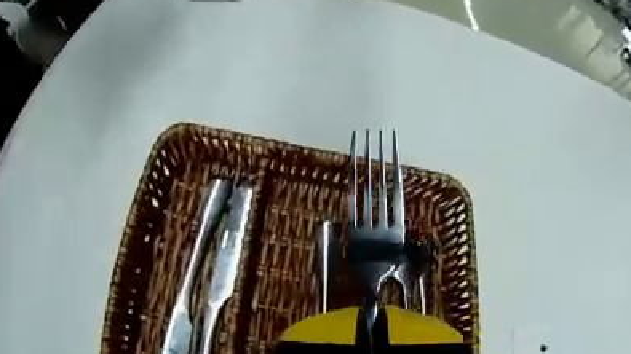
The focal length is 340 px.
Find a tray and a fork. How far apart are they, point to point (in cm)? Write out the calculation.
Tray: pixel (301, 180), depth ≈ 28.3 cm
Fork: pixel (374, 244), depth ≈ 14.8 cm
Offset across the image ≈ 6.2 cm
Depth offset = 28.3 - 14.8 = 13.5 cm
Total distance = √(offset across the image² + depth offset²) = √(6.2² + 13.5²) = 14.9 cm
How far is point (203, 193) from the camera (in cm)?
26.0
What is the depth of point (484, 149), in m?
0.385
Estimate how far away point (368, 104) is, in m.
0.370
